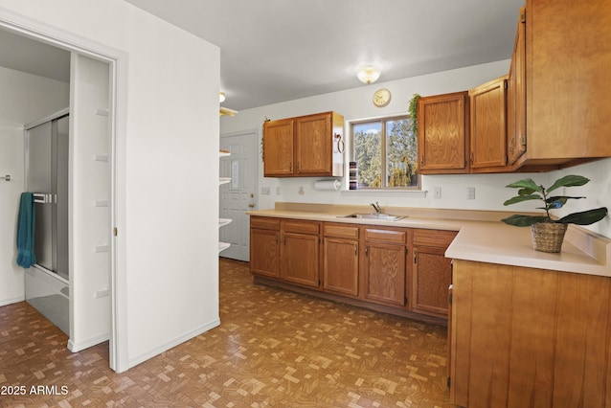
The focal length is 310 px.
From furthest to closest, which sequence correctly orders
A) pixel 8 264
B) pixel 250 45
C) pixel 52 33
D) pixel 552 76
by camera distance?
pixel 8 264 > pixel 250 45 > pixel 52 33 > pixel 552 76

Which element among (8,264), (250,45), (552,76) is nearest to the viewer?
(552,76)

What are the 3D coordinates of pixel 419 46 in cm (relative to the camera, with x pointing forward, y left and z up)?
(266, -98, 134)

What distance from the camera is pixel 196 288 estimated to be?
2.54 meters

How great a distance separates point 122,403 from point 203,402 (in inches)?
17.6

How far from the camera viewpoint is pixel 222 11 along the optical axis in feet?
7.13

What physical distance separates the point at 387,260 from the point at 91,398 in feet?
7.73

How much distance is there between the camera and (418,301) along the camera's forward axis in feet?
9.03

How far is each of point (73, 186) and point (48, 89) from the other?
2.02 metres

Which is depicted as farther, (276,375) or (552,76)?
(276,375)

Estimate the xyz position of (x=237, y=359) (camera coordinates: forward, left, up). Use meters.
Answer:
(2.16, 0.47, -1.08)

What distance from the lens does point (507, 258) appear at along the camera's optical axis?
58.2 inches

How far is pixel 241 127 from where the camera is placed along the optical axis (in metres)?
4.90

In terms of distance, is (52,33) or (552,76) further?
(52,33)

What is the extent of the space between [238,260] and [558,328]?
4231mm

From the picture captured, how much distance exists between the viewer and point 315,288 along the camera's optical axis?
3370 mm

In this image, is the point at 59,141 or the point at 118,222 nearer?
the point at 118,222

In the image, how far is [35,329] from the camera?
8.52 ft

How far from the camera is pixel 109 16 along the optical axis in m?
1.93

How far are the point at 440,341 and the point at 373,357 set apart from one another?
0.63 metres

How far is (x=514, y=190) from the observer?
2.91 meters

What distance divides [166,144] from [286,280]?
2.01m

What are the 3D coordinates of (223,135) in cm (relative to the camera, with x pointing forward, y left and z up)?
(512, 135, 113)
